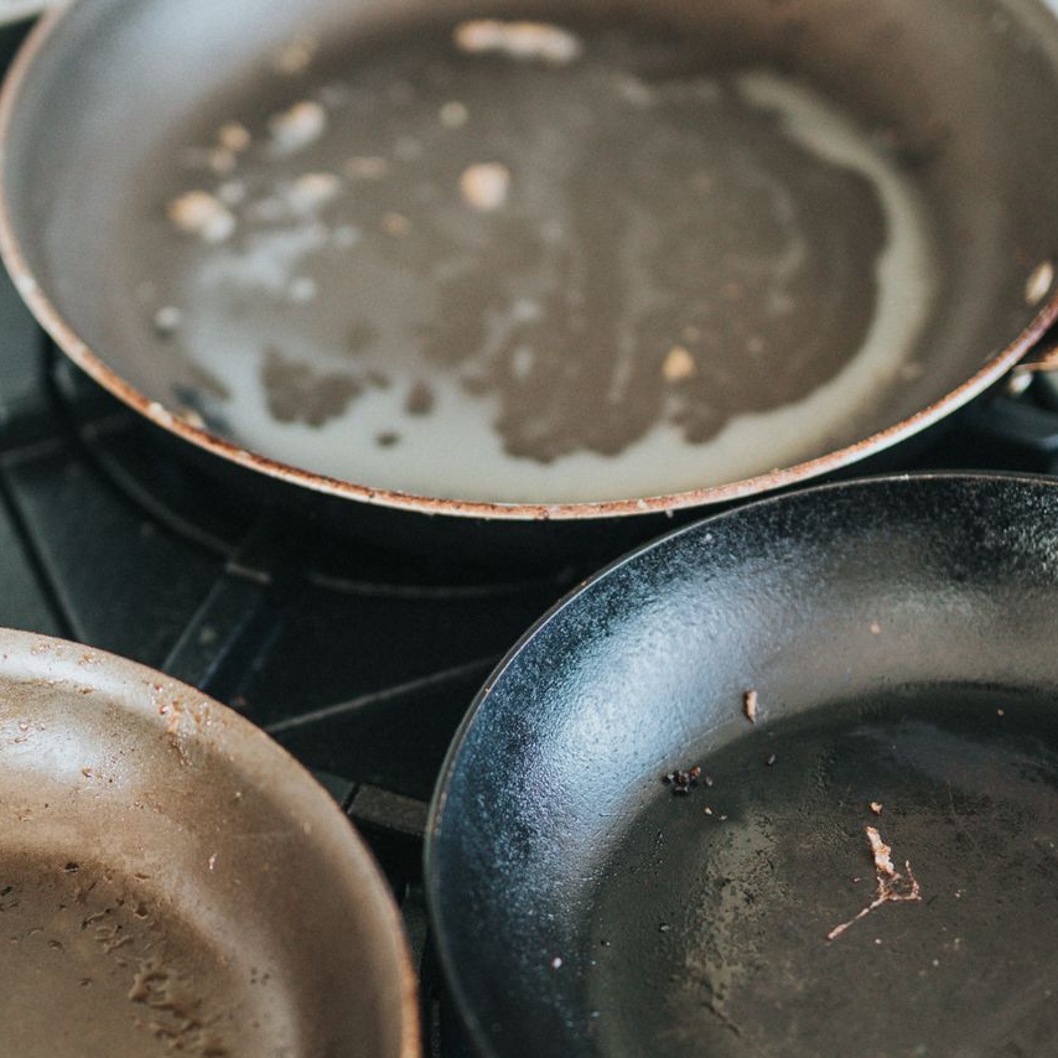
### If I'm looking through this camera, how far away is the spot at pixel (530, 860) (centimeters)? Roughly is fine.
39

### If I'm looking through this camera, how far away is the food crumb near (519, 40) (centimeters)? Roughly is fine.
56

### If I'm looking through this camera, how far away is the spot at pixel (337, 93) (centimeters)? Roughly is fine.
55

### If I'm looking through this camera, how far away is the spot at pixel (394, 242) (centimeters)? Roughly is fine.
51

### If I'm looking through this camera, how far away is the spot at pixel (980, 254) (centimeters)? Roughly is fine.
49

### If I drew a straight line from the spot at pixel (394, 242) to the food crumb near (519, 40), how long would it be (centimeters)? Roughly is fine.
8

